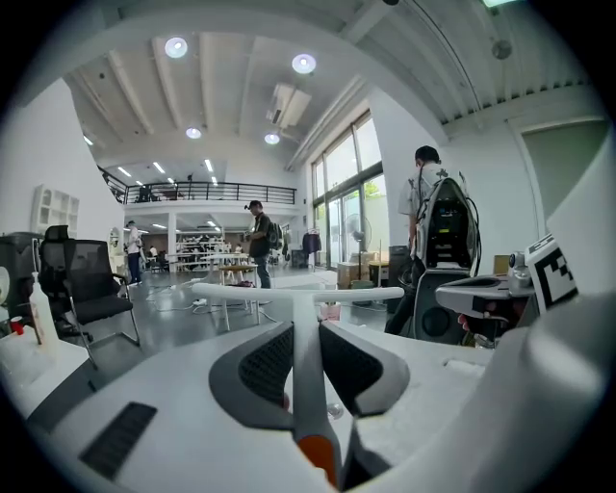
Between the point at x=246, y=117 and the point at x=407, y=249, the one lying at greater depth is the point at x=246, y=117.
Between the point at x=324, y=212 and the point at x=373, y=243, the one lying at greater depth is the point at x=324, y=212.
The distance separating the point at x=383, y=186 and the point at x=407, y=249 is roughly 1.99 metres.
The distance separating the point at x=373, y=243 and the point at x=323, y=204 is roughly 2.47 metres.
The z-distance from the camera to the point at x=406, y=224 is 2.13 metres.
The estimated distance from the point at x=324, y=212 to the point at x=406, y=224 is 3.01 metres.
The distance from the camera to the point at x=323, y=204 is 4.97 metres.
